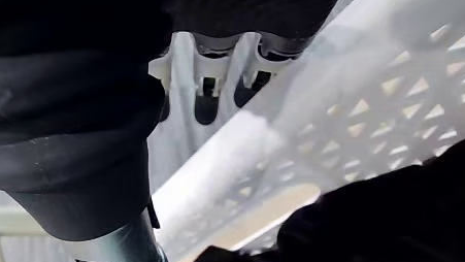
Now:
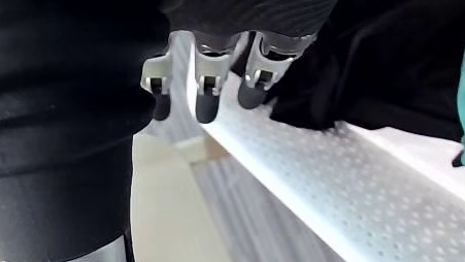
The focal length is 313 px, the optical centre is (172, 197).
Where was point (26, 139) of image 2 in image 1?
on the gripper
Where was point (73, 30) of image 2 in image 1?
on the gripper
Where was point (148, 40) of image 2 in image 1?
on the gripper
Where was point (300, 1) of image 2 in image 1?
on the gripper
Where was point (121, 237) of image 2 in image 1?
on the gripper
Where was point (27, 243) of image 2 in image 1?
on the gripper
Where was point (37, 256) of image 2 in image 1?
on the gripper
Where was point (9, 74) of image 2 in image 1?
on the gripper
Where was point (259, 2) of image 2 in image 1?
on the gripper
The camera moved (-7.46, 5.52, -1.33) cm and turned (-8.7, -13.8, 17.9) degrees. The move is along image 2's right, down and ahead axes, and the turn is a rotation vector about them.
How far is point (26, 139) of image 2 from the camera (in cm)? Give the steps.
Match in image 1: it moves with the camera, so can't triangulate
Depth ≈ 4.6 cm
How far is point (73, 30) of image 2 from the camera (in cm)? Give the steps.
Match in image 1: it moves with the camera, so can't triangulate
Depth ≈ 4.1 cm
